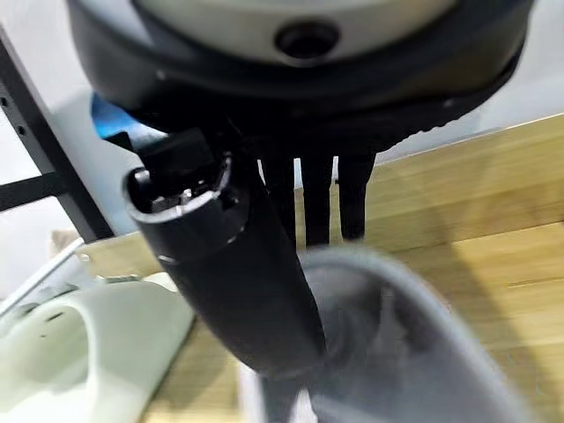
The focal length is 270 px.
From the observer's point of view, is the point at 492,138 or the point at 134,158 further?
the point at 134,158

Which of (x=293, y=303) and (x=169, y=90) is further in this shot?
(x=293, y=303)

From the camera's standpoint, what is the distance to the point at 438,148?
17.6 cm

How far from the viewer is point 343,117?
0.056m

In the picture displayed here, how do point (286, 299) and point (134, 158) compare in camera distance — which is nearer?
point (286, 299)

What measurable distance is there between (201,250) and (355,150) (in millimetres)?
49

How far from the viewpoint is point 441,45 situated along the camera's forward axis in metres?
0.041

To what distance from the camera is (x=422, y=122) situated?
5.8 cm

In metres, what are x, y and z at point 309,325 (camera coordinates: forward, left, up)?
(0.082, -0.008, -0.033)

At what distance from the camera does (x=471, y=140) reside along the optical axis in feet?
0.558

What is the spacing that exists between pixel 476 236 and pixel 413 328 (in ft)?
0.423

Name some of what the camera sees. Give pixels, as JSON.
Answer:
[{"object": "grey slipper", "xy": [396, 344]}]

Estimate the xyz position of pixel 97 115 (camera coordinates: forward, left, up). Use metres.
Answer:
(0.057, 0.040, 0.022)

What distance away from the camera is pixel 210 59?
0.145ft

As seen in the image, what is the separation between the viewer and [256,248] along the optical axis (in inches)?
2.38

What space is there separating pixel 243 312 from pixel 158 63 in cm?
5.5

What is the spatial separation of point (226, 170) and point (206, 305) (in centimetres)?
3.4

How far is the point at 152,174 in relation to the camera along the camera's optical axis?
0.191 ft
